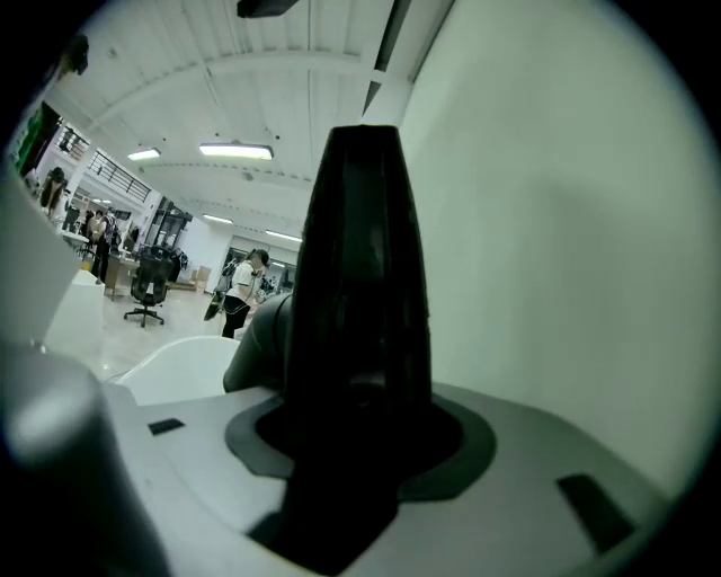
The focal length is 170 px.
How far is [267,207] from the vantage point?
3.96 meters

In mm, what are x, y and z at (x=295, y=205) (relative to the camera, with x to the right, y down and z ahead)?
(-1531, -1973, 3622)

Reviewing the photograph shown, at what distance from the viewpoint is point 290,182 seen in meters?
2.55

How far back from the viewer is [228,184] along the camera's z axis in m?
2.99

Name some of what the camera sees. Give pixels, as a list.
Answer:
- black floor nozzle [361,282]

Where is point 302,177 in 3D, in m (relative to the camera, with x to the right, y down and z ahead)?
(-1.002, -1.925, 2.530)

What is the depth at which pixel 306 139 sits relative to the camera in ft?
5.58

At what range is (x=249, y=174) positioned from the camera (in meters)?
2.10

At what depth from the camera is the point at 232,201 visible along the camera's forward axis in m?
3.86

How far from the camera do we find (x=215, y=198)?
3.81m

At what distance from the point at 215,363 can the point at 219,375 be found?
0.08 metres

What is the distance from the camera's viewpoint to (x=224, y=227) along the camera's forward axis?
5.04 metres
